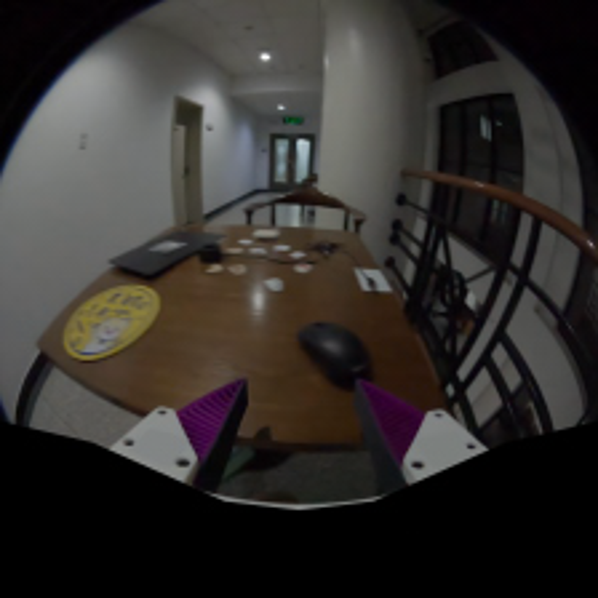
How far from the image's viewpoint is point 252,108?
4.187 meters

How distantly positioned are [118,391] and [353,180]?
1.557 meters

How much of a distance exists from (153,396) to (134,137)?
3180 millimetres

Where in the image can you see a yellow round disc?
[110,321]

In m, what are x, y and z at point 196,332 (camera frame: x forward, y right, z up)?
(0.331, -0.158, -0.052)

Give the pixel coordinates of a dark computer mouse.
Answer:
(335, 348)

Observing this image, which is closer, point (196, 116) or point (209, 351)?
point (209, 351)

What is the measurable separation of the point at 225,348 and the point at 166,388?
0.338ft

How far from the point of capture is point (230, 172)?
432.8 cm

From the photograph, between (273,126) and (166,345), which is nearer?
(166,345)

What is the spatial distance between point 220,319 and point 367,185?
135.9 cm

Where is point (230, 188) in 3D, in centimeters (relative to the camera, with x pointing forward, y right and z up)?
(449.3, -147.5, 237.0)

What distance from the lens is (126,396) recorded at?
0.210m

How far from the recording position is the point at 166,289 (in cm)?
42.3

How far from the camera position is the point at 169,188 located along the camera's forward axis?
110.18 inches

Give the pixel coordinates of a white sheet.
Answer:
[372,276]

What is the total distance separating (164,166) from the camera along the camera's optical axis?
99.78 inches

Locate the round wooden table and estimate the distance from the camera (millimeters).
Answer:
[228,321], 360 millimeters

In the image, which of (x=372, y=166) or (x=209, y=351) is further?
(x=372, y=166)

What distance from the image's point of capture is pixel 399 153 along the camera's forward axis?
1.184m

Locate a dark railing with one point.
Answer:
(495, 281)

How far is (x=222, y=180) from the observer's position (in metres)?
4.099
